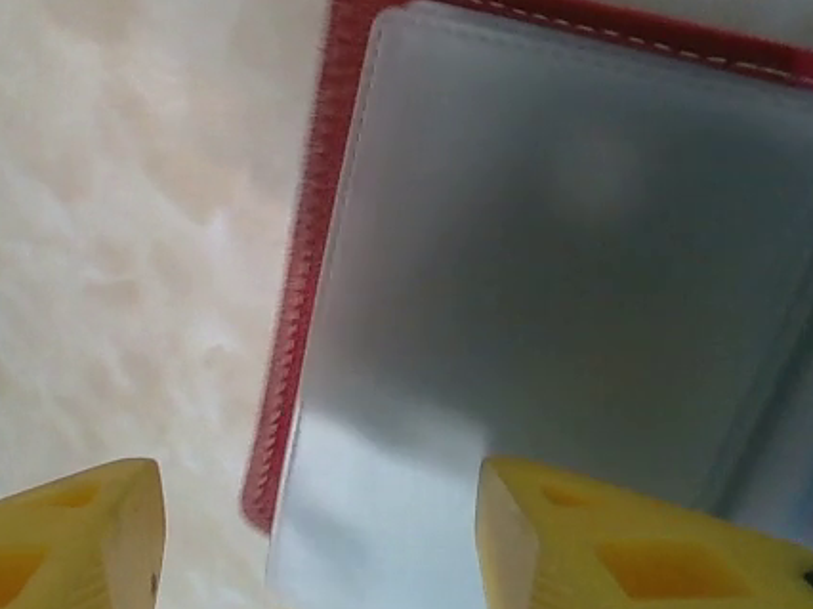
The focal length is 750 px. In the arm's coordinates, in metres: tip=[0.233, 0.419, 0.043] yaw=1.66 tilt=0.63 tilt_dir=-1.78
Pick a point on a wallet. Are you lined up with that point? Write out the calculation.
Wallet: pixel (605, 241)
Going straight down, the gripper lands at: (402, 418)
Gap right in the image ≈ 0.026 m
Gap up in the image ≈ 0.032 m
Image right, in the arm's axes = (cos(yaw), sin(yaw)) = (cos(1.66), sin(1.66)) = (-0.089, 0.996)
Image up, in the arm's axes = (-sin(yaw), cos(yaw)) = (-0.996, -0.089)
Move = gap right × image right + gap up × image up = 0.026 × (-0.089, 0.996) + 0.032 × (-0.996, -0.089) = (-0.034, 0.023) m
Target = tip + move = (0.233, 0.419) + (-0.034, 0.023) = (0.199, 0.442) m
Distance to move = √((-0.034)² + 0.023²) = 0.041 m
Lined up (within 0.02 m)? 0.041 ≥ 0.02, so no
